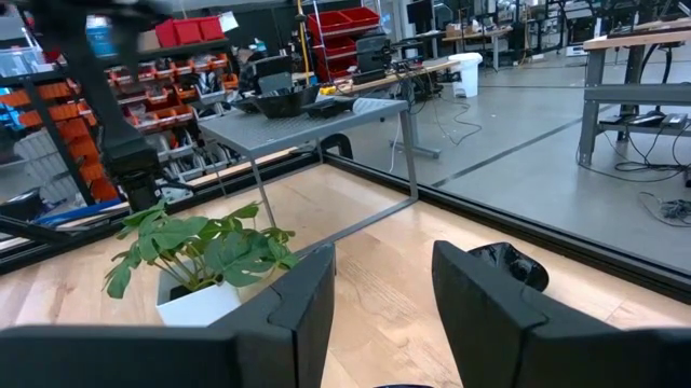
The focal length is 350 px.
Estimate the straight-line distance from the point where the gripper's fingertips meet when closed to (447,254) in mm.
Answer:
23

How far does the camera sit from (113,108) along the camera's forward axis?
58.0 centimetres

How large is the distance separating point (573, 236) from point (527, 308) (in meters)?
0.368

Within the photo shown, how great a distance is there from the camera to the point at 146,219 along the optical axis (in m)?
0.299

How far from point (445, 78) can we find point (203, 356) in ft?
15.177

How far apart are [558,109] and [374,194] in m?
3.950

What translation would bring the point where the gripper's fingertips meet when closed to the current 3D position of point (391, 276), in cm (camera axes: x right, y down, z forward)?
(3.9, 7.1, 27.6)

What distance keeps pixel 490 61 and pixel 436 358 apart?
6.462 metres

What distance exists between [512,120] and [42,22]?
3.968 m

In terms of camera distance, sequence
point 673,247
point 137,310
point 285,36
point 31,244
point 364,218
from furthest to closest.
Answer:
point 285,36 → point 673,247 → point 31,244 → point 364,218 → point 137,310

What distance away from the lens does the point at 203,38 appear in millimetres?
2006

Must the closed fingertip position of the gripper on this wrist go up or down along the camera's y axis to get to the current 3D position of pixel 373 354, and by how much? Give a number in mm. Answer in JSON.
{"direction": "down", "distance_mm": 116}

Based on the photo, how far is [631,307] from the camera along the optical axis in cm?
29.0

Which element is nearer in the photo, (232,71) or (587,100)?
(232,71)

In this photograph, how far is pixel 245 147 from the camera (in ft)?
1.333

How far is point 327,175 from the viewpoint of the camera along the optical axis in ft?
2.367

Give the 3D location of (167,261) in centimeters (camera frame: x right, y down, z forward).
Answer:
(-16.6, 6.1, 32.3)

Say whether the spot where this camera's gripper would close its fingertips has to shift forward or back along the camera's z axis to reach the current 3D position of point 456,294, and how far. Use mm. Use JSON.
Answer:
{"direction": "back", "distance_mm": 23}

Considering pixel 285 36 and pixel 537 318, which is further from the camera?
pixel 285 36

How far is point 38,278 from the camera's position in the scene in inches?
20.74

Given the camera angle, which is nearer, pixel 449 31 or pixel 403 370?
pixel 403 370

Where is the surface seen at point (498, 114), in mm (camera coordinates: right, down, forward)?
(1714, -916, 3920)

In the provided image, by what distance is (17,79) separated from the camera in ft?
6.389

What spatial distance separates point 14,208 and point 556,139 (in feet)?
15.235

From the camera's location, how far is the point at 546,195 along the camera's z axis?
2.184 meters

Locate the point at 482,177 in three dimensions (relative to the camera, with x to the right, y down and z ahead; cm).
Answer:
(100.8, -13.8, 258.7)

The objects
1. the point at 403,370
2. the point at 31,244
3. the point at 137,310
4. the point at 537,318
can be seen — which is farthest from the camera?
the point at 31,244
